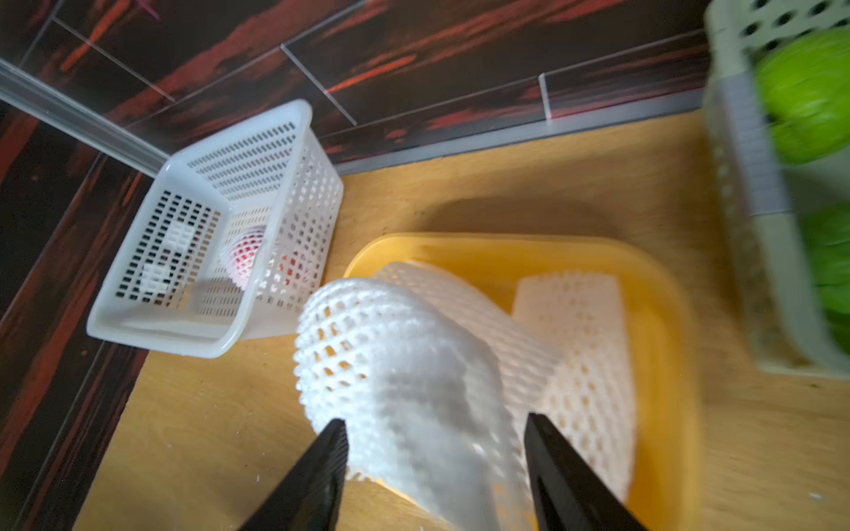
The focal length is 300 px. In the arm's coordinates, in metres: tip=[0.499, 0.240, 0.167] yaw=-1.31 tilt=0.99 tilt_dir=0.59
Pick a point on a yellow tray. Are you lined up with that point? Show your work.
Yellow tray: pixel (677, 491)
Spot straight below the gripper: (525, 424)
Gap right in the picture ≈ 0.076 m
Gap up in the picture ≈ -0.024 m
Picture right, in the arm's axes = (cos(yaw), sin(yaw)) = (cos(-1.31), sin(-1.31)) = (0.258, -0.966)
Picture up, in the arm's axes = (-sin(yaw), cos(yaw)) = (0.966, 0.258)
Move = gap right × picture right + gap up × picture up = 0.076 × (0.258, -0.966) + (-0.024) × (0.966, 0.258) = (-0.004, -0.080) m
New position = tip + move = (0.499, 0.240) + (-0.004, -0.080) = (0.495, 0.160) m
Distance to move = √((-0.004)² + (-0.080)²) = 0.080 m
Lined up (within 0.02 m)? 0.080 ≥ 0.02, so no
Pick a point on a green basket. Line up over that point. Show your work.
Green basket: pixel (748, 26)
Spot straight below the gripper: (525, 424)
Gap right in the picture ≈ 0.182 m
Gap up in the picture ≈ 0.220 m
Picture right, in the arm's axes = (cos(yaw), sin(yaw)) = (cos(-1.31), sin(-1.31)) = (0.258, -0.966)
Picture up, in the arm's axes = (-sin(yaw), cos(yaw)) = (0.966, 0.258)
Move = gap right × picture right + gap up × picture up = 0.182 × (0.258, -0.966) + 0.220 × (0.966, 0.258) = (0.259, -0.119) m
New position = tip + move = (0.499, 0.240) + (0.259, -0.119) = (0.758, 0.121) m
Distance to move = √(0.259² + (-0.119)²) = 0.285 m
Lined up before the move (within 0.02 m)? 0.285 ≥ 0.02, so no
